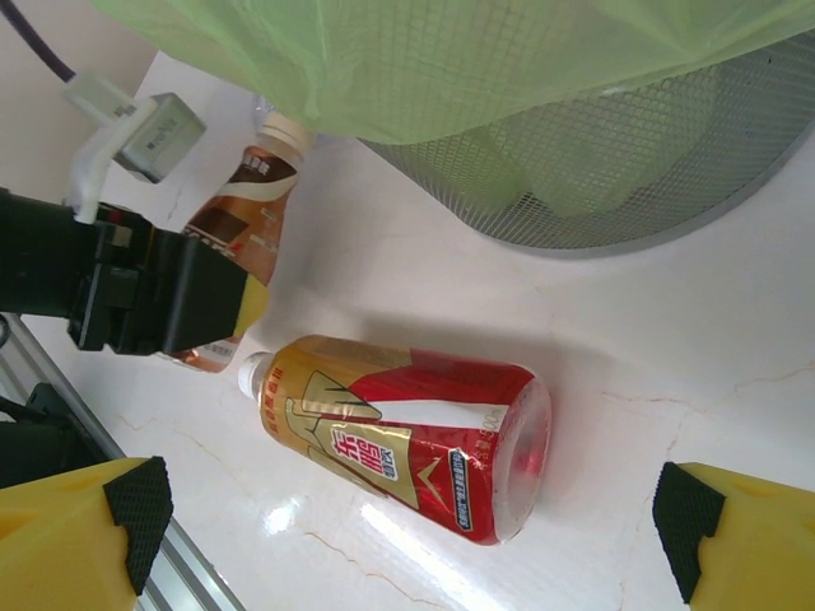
Using camera axes x right, y down, z forward, what displacement in mm would take the gripper's fingertips to the bottle? -> 0, 21, 110
